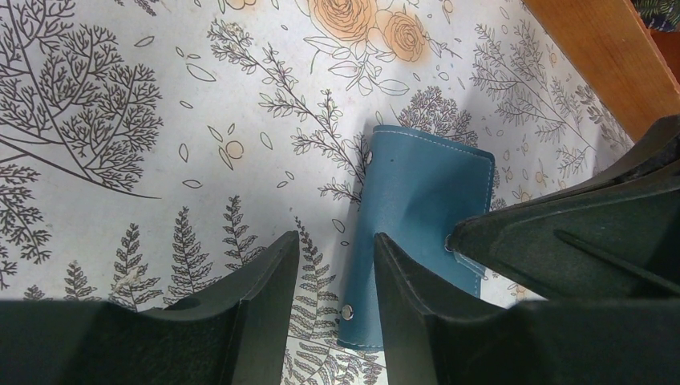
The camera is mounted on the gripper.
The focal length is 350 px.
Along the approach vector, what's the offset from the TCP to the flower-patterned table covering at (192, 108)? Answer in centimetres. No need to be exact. 3 cm
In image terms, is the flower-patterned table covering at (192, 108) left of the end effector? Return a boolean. true
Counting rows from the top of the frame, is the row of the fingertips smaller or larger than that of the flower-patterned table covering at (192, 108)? larger
